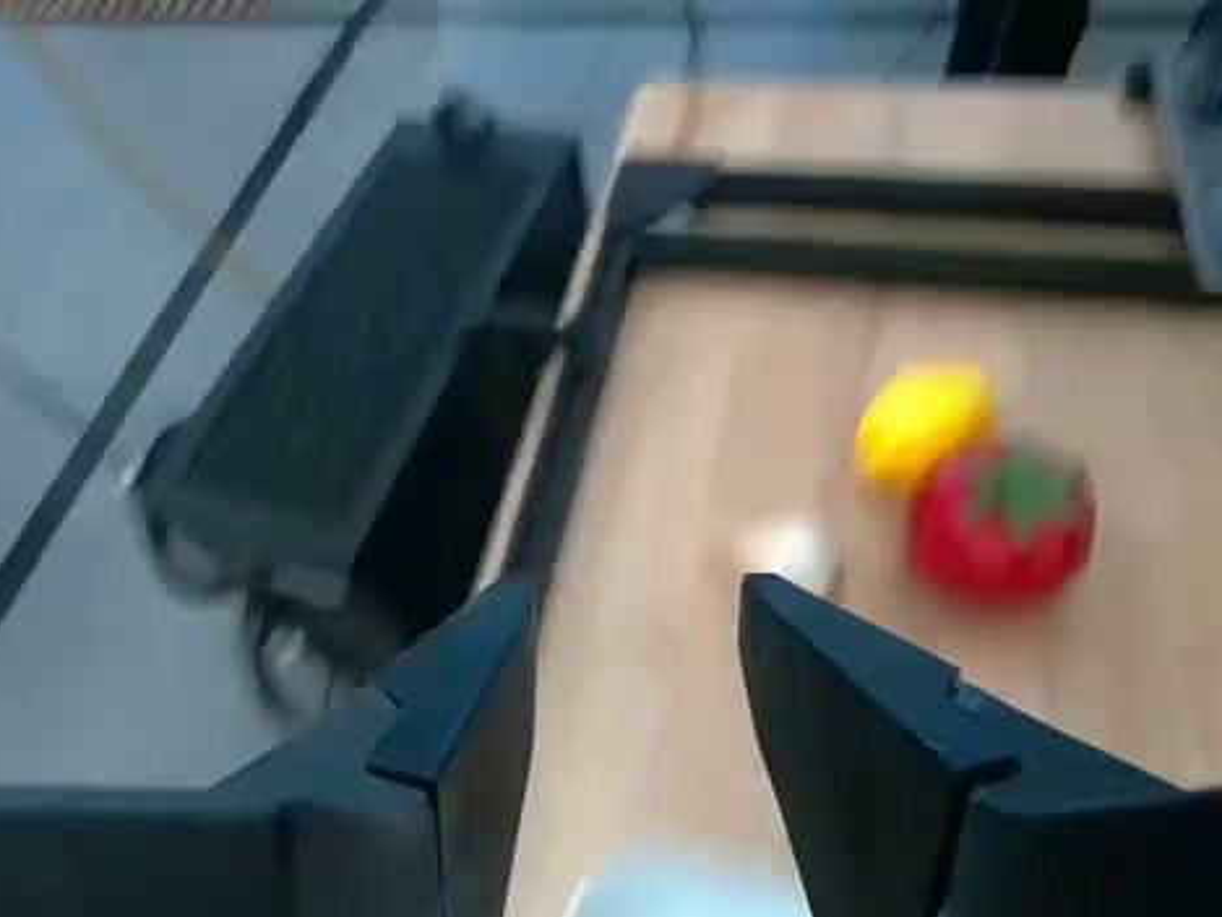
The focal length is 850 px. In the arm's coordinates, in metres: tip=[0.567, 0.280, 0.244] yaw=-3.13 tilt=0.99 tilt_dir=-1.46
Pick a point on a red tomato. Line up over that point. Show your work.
Red tomato: at (1007, 504)
Going straight down, the gripper lands at: (691, 865)
Gap right in the image ≈ 0.119 m
Gap up in the image ≈ 0.118 m
Image right, in the arm's axes = (cos(yaw), sin(yaw)) = (cos(-3.13), sin(-3.13)) = (-1.000, -0.012)
Image up, in the arm's axes = (-sin(yaw), cos(yaw)) = (0.012, -1.000)
Move = gap right × image right + gap up × image up = 0.119 × (-1.000, -0.012) + 0.118 × (0.012, -1.000) = (-0.118, -0.119) m
New position = tip + move = (0.567, 0.280) + (-0.118, -0.119) = (0.449, 0.161) m
Length of the move = √((-0.118)² + (-0.119)²) = 0.168 m
Lined up before moving (within 0.02 m)? 0.168 ≥ 0.02, so no
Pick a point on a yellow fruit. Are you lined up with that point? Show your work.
Yellow fruit: at (931, 412)
Going straight down, the gripper lands at: (691, 865)
Gap right in the image ≈ 0.106 m
Gap up in the image ≈ 0.165 m
Image right, in the arm's axes = (cos(yaw), sin(yaw)) = (cos(-3.13), sin(-3.13)) = (-1.000, -0.012)
Image up, in the arm's axes = (-sin(yaw), cos(yaw)) = (0.012, -1.000)
Move = gap right × image right + gap up × image up = 0.106 × (-1.000, -0.012) + 0.165 × (0.012, -1.000) = (-0.104, -0.166) m
New position = tip + move = (0.567, 0.280) + (-0.104, -0.166) = (0.463, 0.114) m
Length of the move = √((-0.104)² + (-0.166)²) = 0.196 m
Lined up (within 0.02 m)? 0.196 ≥ 0.02, so no
